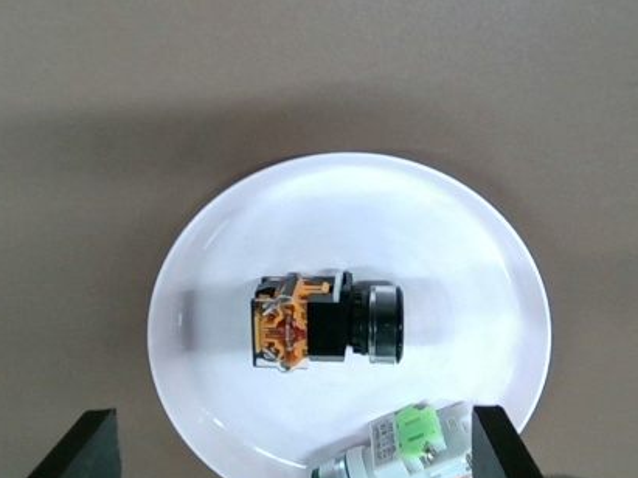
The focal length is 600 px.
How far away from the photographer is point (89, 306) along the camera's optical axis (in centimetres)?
29.8

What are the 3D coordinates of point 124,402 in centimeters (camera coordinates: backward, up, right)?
(-31.4, -8.3, -9.9)

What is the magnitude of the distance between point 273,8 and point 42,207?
0.142m

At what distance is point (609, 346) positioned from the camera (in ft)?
0.970

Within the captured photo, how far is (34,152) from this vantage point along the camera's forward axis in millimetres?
275

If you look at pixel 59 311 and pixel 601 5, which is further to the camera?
pixel 59 311

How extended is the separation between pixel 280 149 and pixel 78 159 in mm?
93

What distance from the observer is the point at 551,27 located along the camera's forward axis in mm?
250

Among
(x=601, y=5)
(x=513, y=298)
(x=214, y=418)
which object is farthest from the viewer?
(x=214, y=418)

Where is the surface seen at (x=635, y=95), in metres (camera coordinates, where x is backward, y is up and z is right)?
(-0.258, 0.064, 0.140)

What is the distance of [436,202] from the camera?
0.267 meters

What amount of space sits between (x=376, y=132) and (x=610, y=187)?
111 millimetres

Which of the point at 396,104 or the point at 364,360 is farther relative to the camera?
the point at 364,360

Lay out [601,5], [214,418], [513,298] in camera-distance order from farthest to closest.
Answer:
[214,418], [513,298], [601,5]

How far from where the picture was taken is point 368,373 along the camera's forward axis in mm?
300

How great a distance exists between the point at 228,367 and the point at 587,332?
0.579 ft

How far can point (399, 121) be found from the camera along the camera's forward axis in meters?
0.265

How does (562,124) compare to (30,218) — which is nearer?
(562,124)

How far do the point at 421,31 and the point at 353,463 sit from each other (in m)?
0.204

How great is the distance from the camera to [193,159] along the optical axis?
0.274 meters

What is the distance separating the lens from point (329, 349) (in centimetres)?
26.2

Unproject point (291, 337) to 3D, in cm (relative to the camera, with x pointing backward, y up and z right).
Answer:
(-26.3, -4.2, -1.2)

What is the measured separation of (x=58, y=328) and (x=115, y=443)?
0.167m
